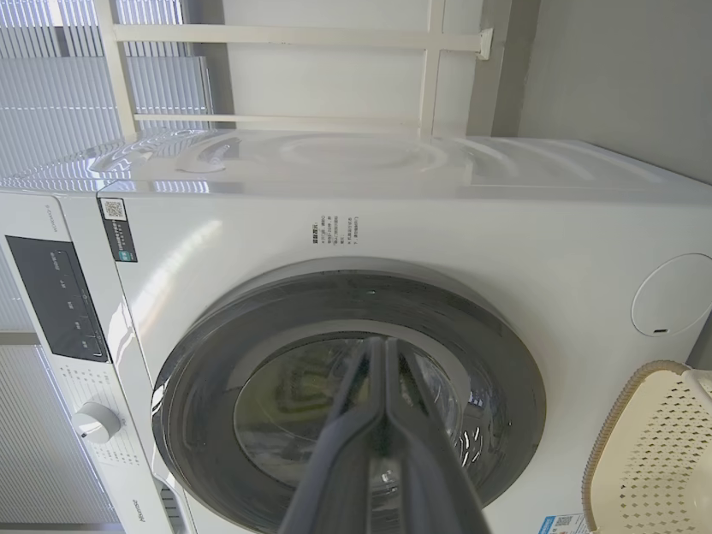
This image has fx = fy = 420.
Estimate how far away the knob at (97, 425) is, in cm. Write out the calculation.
Real size ~ 5.1 cm
Opposite edges: (80, 409), (111, 438)
Apparent size = sqrt((111 - 80)**2 + (438 - 409)**2) = 42 px
Distance = focal length * real size / apparent size = 420 * 5.1 / 42 = 51.0 cm
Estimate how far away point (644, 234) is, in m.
0.431
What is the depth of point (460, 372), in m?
0.462
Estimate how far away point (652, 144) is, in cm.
62.2
